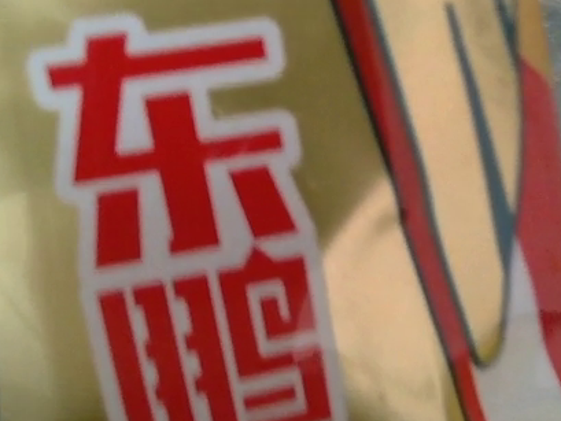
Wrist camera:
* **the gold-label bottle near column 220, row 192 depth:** 3.6 cm
